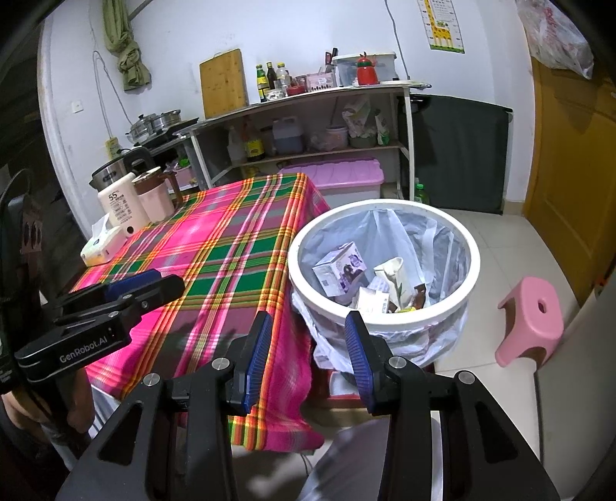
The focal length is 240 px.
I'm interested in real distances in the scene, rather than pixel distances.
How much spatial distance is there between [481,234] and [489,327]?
0.594m

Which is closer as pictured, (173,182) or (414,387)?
(414,387)

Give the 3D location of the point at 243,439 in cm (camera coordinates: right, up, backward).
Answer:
(-4.8, -14.0, -14.1)

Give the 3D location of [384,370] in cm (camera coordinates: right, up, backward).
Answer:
(2.8, -3.9, -7.4)

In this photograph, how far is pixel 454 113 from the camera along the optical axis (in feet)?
2.905

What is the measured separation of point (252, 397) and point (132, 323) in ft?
0.310

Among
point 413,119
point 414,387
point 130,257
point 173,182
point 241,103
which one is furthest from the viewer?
point 241,103

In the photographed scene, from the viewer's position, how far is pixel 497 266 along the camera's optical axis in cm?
81.5

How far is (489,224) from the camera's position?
3.414 feet

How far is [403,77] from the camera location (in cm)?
95.1

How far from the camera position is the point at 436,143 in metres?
1.027

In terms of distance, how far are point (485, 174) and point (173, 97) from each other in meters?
2.065

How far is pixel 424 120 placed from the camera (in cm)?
97.6

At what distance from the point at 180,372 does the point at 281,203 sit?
1.114ft

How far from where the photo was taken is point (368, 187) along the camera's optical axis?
0.944 meters

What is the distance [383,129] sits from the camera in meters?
1.054

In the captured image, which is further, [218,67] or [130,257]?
[218,67]

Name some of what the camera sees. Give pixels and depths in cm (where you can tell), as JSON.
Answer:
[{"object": "pink stool", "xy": [533, 320]}, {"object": "purple box", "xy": [335, 177], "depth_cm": 101.2}, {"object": "purple-and-white carton", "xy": [339, 270], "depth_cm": 31.5}, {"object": "tissue pack", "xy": [102, 245], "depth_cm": 41.6}]
